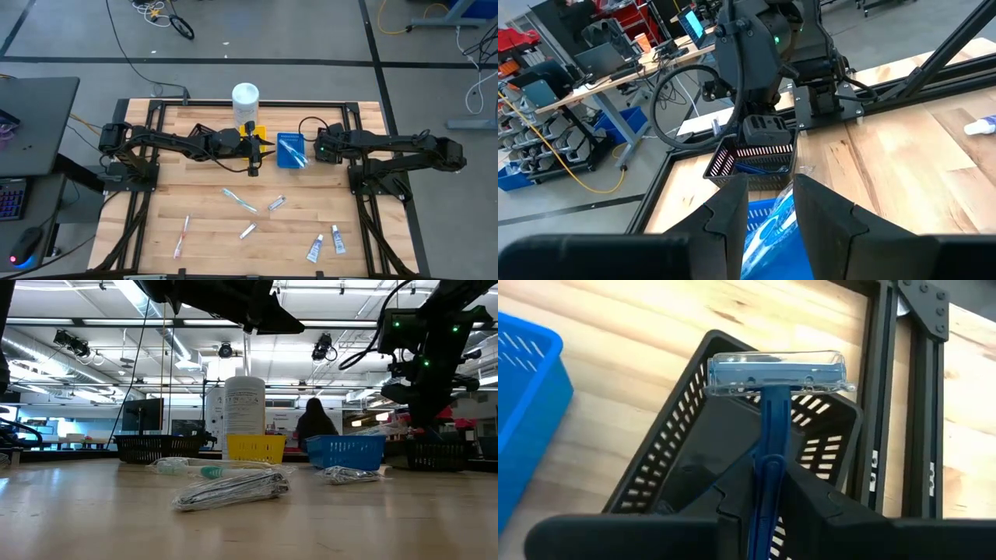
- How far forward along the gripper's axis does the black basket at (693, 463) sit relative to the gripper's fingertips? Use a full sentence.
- Along the tool axis, the black basket at (693, 463) sits beyond the tool tip by 6.6 centimetres.
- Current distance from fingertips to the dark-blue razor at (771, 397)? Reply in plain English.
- Distance from the fingertips to the dark-blue razor at (771, 397): 4.3 centimetres.
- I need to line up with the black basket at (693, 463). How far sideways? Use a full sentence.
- The horizontal offset in the image from the tool tip to the black basket at (693, 463) is 4.9 centimetres left.
